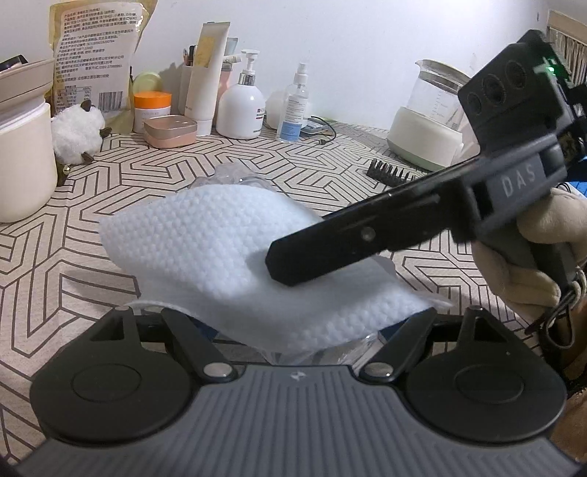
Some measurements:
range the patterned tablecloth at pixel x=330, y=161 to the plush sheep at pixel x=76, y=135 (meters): 0.361
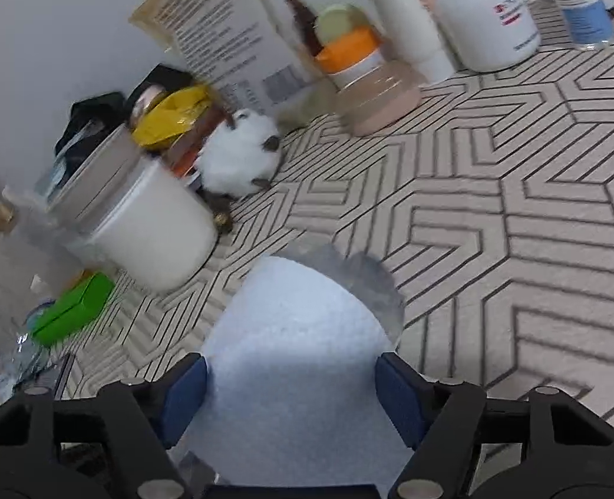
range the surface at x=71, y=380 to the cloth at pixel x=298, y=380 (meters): 0.373
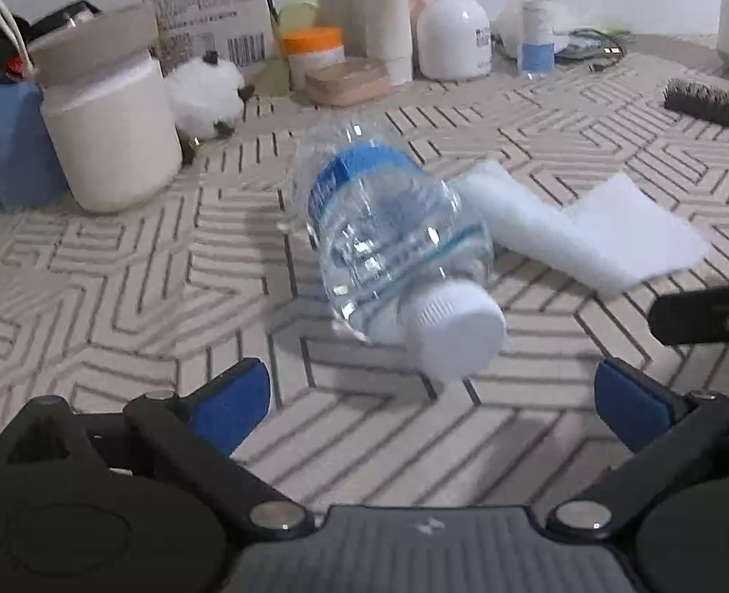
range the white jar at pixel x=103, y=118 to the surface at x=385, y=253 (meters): 0.204
